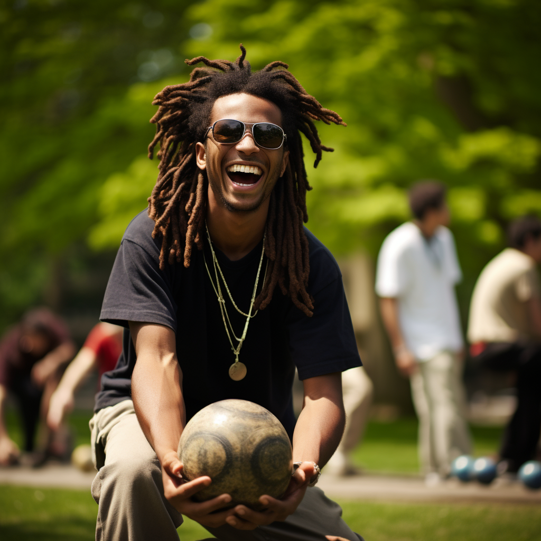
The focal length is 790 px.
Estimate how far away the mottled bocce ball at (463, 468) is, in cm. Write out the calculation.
Opposite edges: (464, 455), (464, 481)
Physical size ~ 23.0 cm
Size in pixels = 481 - 455 = 26 px
Distance = focal length * physical size / size in pixels = 790 * 23.0 / 26 = 698.8 cm
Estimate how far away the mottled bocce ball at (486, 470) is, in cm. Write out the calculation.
Opposite edges: (484, 457), (484, 483)
Physical size ~ 23.0 cm
Size in pixels = 483 - 457 = 26 px
Distance = focal length * physical size / size in pixels = 790 * 23.0 / 26 = 698.8 cm
